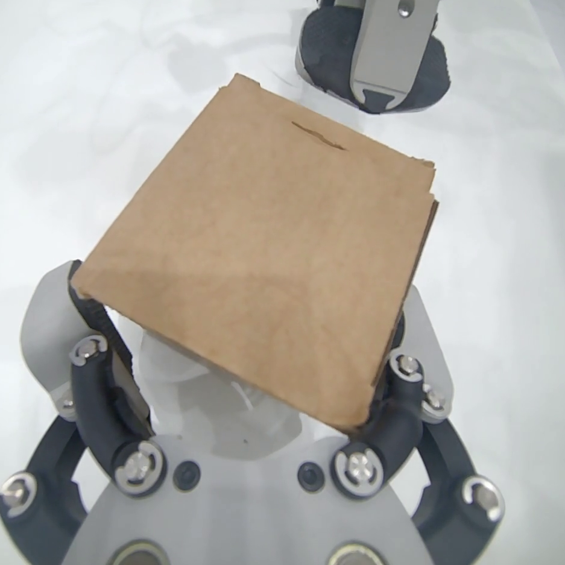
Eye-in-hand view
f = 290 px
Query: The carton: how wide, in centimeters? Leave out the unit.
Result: 8.6
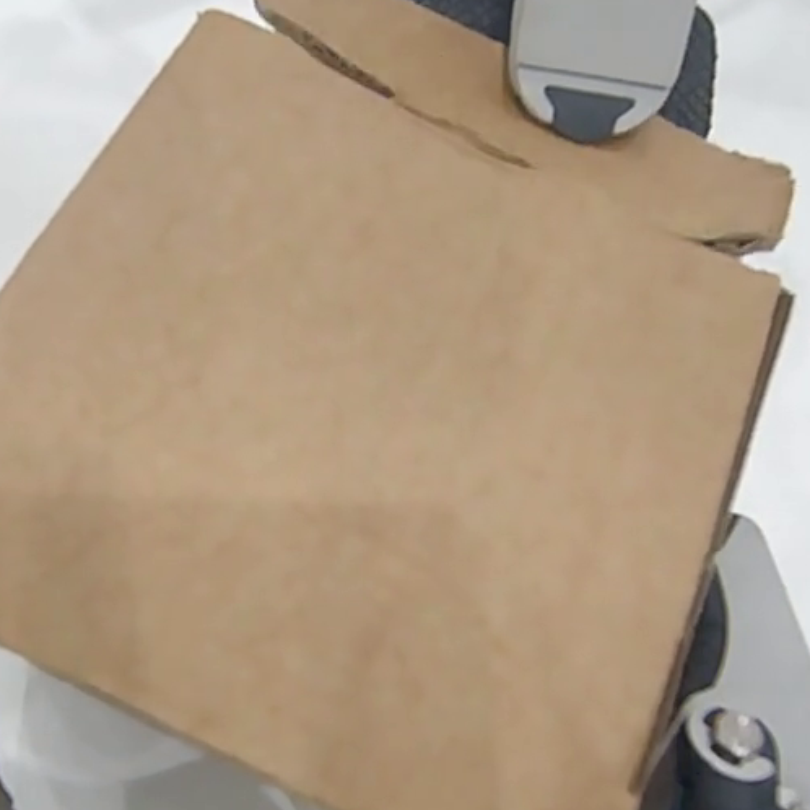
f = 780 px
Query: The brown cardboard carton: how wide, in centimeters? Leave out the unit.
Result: 8.5
